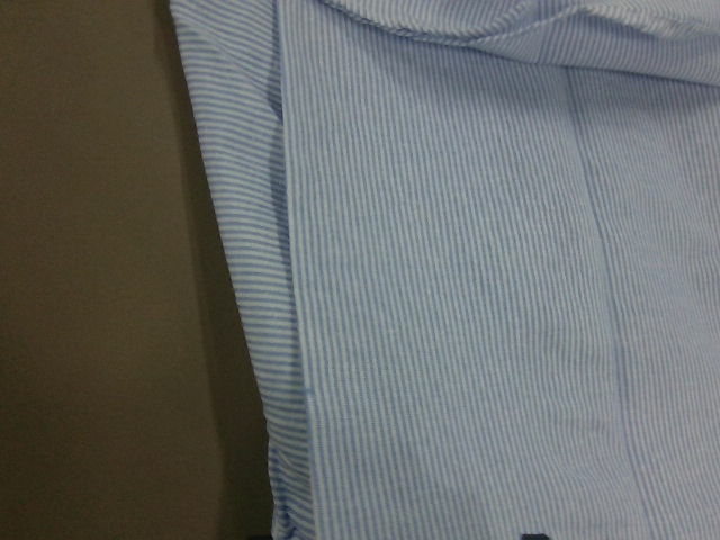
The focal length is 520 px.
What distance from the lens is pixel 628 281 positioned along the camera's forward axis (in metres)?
0.21

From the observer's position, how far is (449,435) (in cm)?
17.6

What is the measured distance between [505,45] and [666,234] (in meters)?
0.11

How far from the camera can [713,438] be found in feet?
0.70

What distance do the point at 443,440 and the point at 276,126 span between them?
0.12 meters

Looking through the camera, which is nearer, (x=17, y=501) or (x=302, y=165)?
(x=17, y=501)

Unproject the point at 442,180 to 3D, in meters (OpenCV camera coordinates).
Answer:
(0.031, -0.034, 0.195)

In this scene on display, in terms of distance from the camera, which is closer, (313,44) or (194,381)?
(194,381)

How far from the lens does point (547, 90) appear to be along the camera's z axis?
22.2cm

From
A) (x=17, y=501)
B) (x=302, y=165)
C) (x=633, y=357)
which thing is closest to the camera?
(x=17, y=501)

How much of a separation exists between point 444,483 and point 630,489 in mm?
79

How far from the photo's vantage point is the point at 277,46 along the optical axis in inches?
7.19

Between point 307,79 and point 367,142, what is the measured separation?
0.099 feet

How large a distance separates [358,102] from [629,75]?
13.9cm

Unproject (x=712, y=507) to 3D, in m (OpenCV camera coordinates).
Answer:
(0.139, 0.093, 0.205)

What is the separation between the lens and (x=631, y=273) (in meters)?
0.21

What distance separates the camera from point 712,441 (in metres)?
0.21

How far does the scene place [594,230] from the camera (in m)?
0.21

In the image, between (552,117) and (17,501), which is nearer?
(17,501)

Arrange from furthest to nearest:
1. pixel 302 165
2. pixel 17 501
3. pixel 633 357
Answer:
pixel 633 357 → pixel 302 165 → pixel 17 501

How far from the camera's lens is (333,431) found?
0.537 feet

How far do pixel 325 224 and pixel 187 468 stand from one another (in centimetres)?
8.7

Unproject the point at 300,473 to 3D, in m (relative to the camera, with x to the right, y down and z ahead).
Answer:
(-0.018, 0.062, 0.161)
